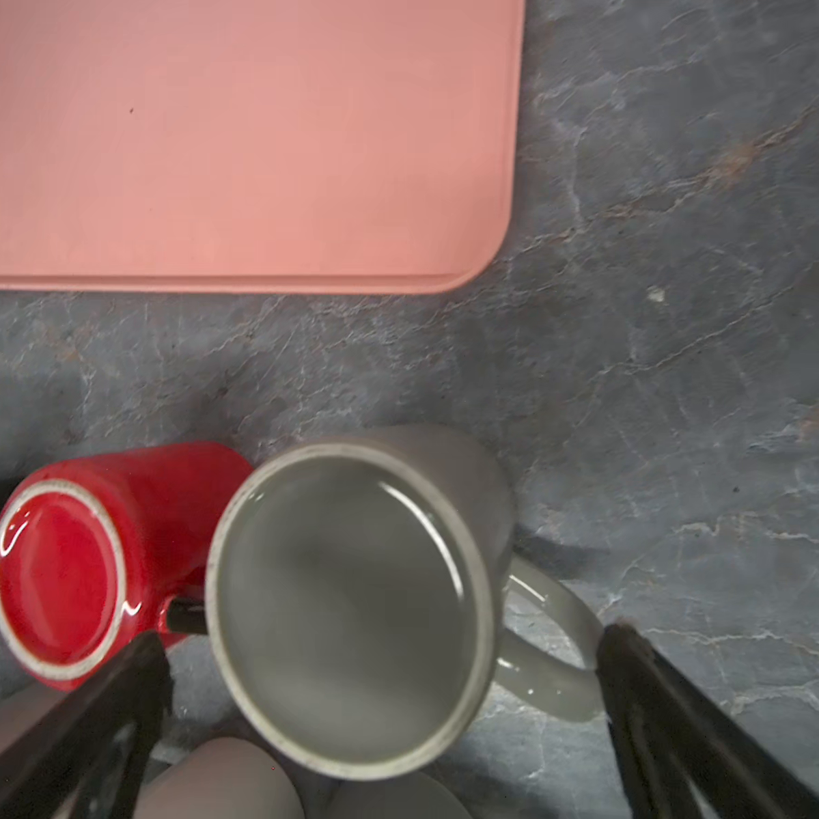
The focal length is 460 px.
Question: Do you agree or disagree: the gripper isn't to the left of the red mug in the wrist camera image.
Answer: agree

Question: Sideways bump of the red mug with the gripper: leading edge is right or left, camera view?
Answer: left

